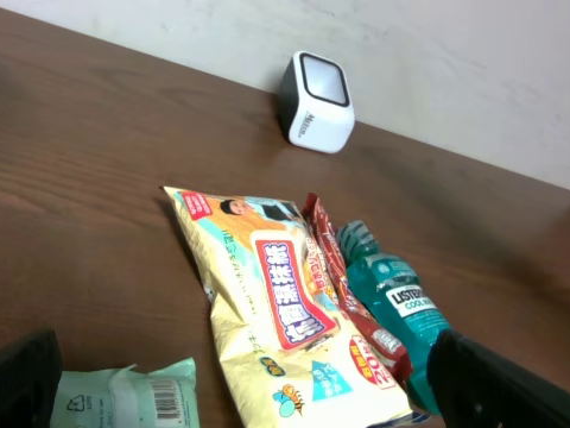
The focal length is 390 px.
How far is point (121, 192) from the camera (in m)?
0.331
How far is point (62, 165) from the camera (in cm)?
32.5
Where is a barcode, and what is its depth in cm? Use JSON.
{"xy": [164, 386], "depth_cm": 20.7}
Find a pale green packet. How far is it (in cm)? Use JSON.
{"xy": [116, 397], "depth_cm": 19.2}
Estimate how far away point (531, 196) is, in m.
0.745
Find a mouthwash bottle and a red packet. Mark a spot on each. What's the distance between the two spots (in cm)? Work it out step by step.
Mouthwash bottle: at (384, 279), depth ≈ 32.4 cm
Red packet: at (388, 348), depth ≈ 27.7 cm
Offset across the image ≈ 4.4 cm
Depth offset = 32.4 − 27.7 = 4.7 cm
Straight-line distance = √(offset across the image² + depth offset²) = √(4.4² + 4.7²) = 6.4 cm
